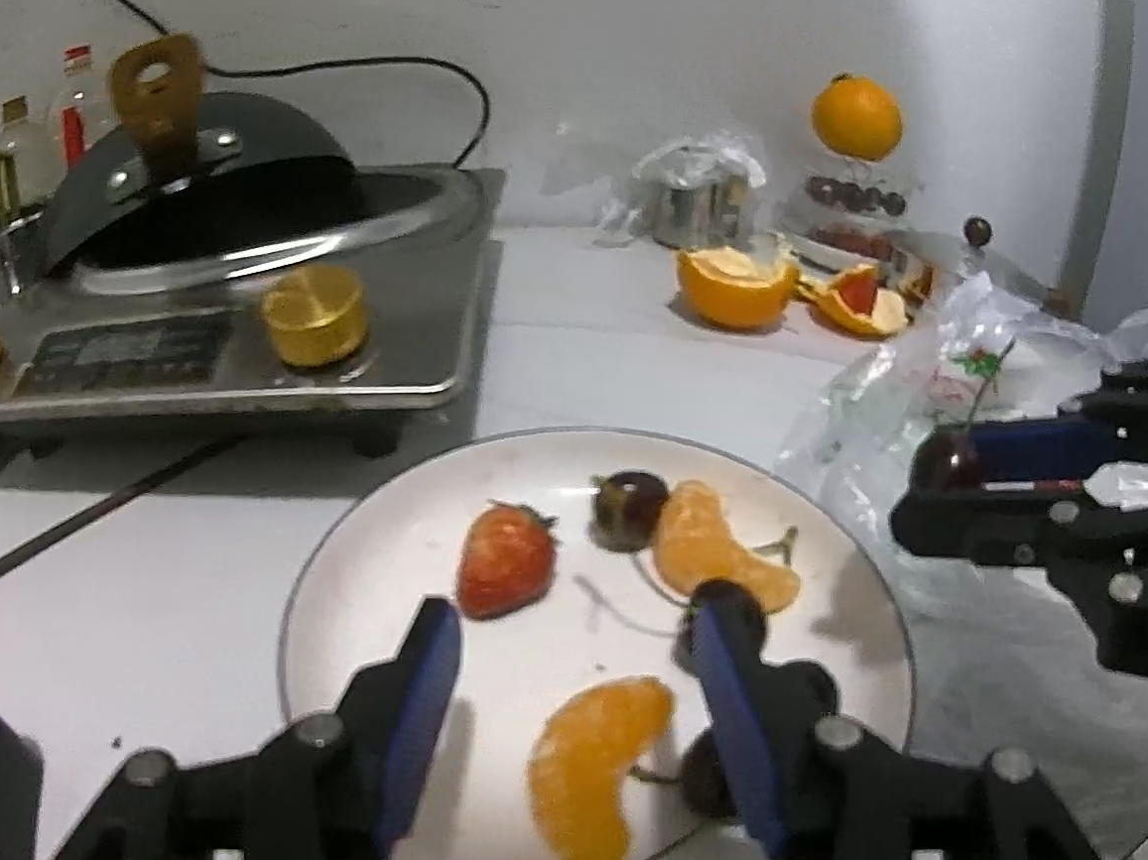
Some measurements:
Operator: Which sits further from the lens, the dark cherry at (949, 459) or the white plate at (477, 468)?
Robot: The white plate.
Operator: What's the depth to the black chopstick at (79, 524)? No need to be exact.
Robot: Approx. 9 in.
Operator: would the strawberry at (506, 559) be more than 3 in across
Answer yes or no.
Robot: No.
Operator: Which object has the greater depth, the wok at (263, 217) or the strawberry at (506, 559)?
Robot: The wok.
